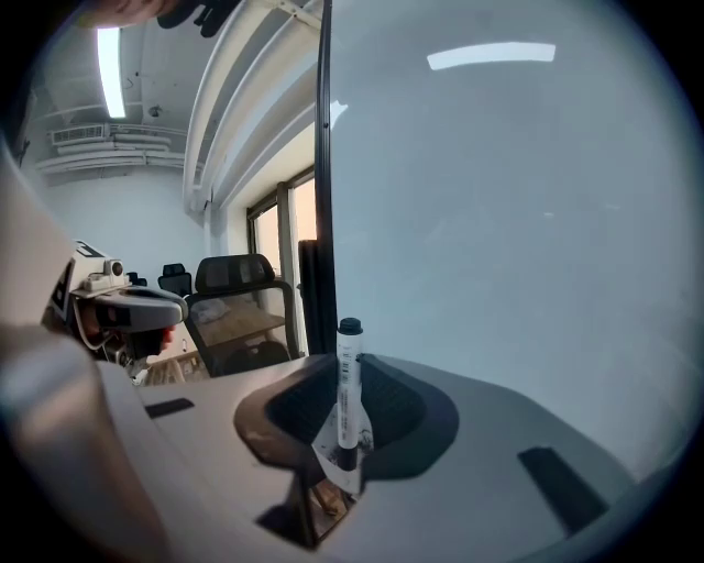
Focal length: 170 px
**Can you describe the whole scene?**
This is a fisheye view of an indoor room that looks like an office, with a white pen standing upright near the middle. A large pale panel fills the right side, while dark mesh-backed chairs and windows are visible to the left. Pipes and a lit strip light can be seen overhead.

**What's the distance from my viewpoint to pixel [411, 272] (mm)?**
106 mm

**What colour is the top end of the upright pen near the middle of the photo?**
The top end of the pen is black.

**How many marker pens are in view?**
There is one marker pen in view.

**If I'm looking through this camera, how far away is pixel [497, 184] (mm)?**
66 mm

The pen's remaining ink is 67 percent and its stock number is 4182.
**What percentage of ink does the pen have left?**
The pen has 67 percent of its ink left.

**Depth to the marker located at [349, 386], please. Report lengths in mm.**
102 mm

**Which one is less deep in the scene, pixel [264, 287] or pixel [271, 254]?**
pixel [264, 287]

